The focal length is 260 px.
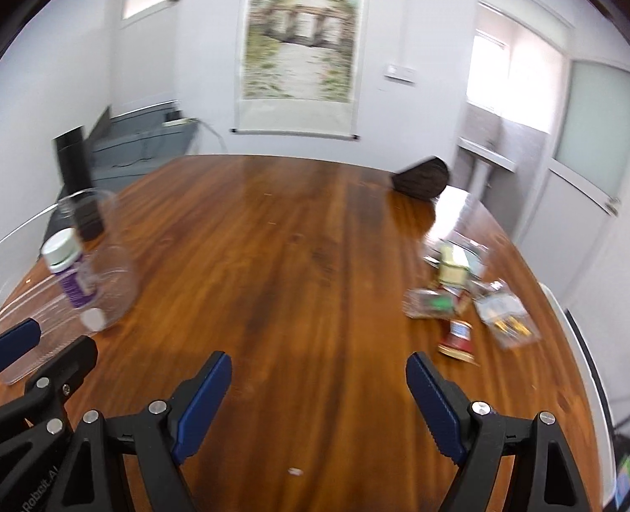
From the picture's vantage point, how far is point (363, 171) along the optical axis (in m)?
0.678

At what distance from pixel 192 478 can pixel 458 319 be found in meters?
0.322

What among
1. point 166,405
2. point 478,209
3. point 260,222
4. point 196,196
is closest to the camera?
point 166,405

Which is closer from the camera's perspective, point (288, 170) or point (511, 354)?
point (511, 354)

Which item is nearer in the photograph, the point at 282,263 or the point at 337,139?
the point at 282,263

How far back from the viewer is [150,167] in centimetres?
128.3

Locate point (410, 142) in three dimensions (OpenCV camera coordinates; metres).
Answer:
(0.583, -0.719, 1.418)

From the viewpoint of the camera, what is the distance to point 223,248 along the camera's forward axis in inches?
13.82

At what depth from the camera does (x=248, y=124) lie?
145.3 cm

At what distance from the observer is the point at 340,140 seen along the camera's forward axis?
1475 millimetres

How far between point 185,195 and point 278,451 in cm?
51.0

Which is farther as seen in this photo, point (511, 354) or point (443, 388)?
point (511, 354)

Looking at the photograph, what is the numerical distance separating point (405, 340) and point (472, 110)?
2.662 meters

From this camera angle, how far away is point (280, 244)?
366 millimetres

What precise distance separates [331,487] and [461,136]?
9.039ft

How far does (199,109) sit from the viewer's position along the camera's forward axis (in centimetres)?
140.6

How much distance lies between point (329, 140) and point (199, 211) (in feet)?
4.110

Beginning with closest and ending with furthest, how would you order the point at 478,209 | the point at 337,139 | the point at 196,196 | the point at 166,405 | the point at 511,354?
the point at 166,405
the point at 511,354
the point at 196,196
the point at 478,209
the point at 337,139

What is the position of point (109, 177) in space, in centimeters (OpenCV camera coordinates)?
(-141.9, -59.0, 131.6)

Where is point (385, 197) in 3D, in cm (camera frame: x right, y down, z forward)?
(15.3, -12.9, 54.1)

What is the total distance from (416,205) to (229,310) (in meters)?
0.444

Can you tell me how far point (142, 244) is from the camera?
34.7 centimetres

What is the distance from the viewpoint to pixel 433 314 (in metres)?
0.264
